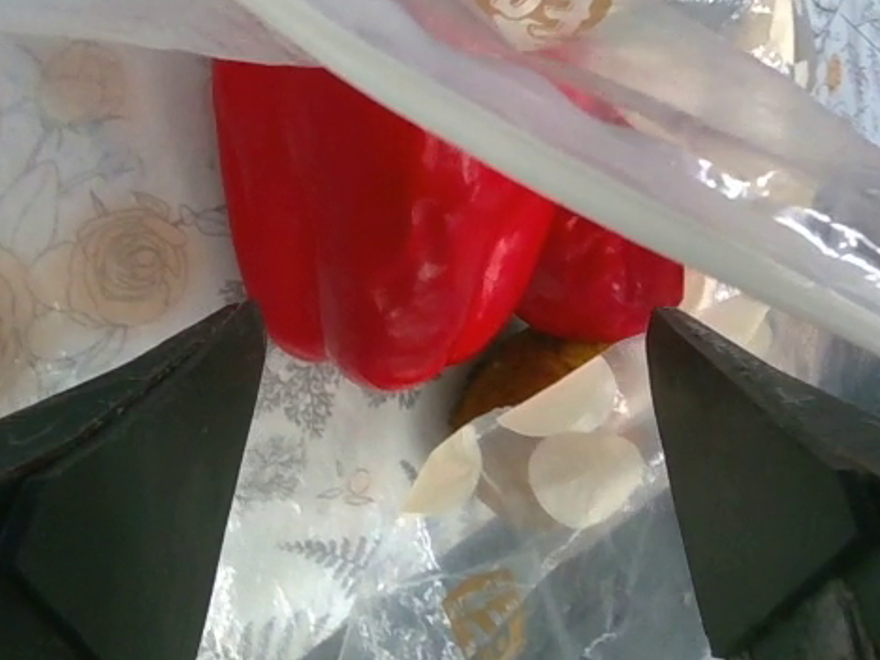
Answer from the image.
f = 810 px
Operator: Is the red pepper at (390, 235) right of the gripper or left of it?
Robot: Left.
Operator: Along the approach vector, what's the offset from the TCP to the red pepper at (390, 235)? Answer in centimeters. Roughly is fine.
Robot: Approx. 2 cm.
